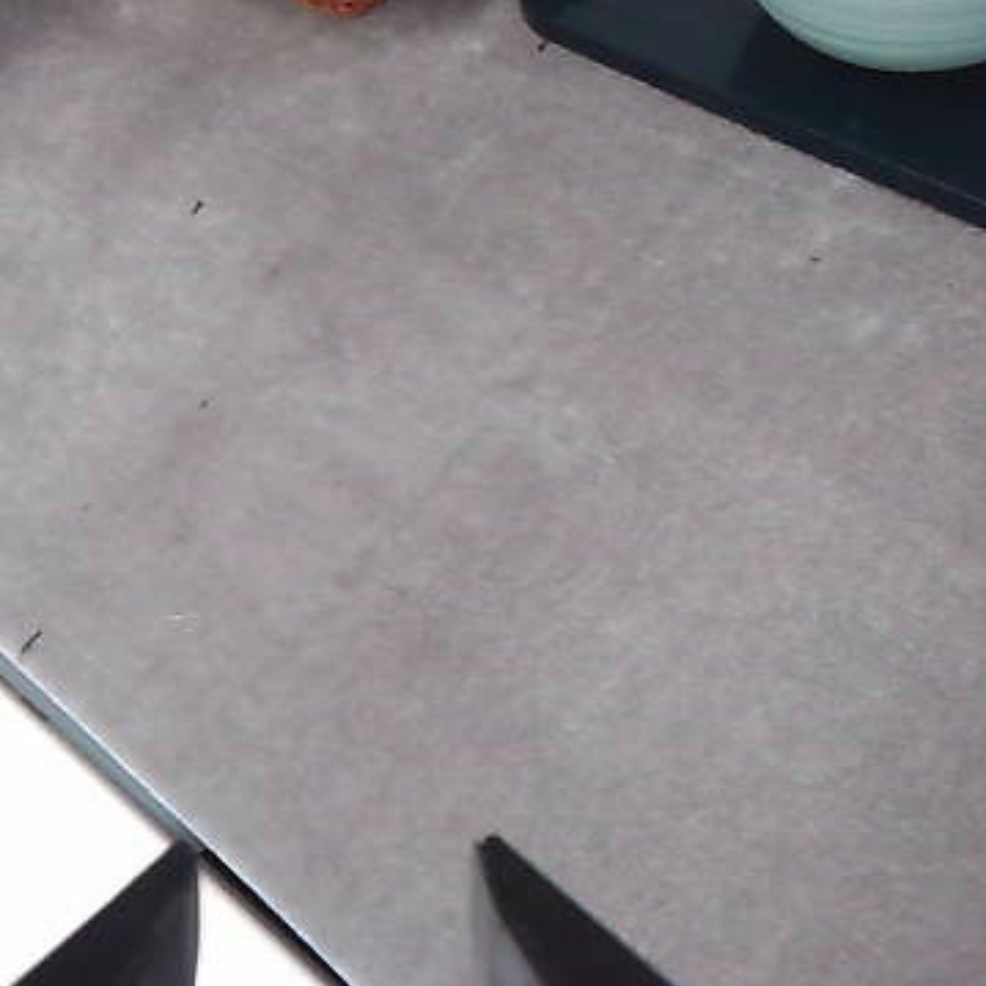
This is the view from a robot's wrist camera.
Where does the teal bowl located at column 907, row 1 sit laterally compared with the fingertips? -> 132 mm right
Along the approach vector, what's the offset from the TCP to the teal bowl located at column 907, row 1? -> roughly 210 mm
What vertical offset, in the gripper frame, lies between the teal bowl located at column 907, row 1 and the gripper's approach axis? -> 94 mm up
